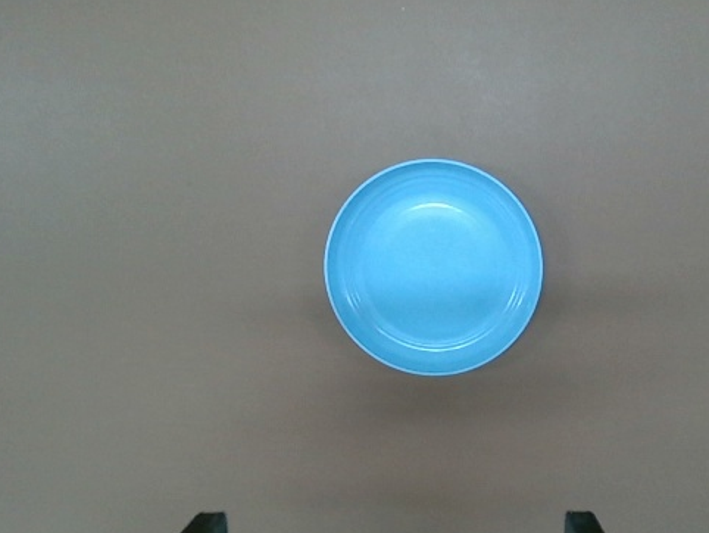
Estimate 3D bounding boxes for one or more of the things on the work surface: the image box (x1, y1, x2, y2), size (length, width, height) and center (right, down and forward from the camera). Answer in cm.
- blue plate: [325, 159, 543, 375]; [19.3, 19.2, 1.8]; [7.3, 0.4, 52.6] cm

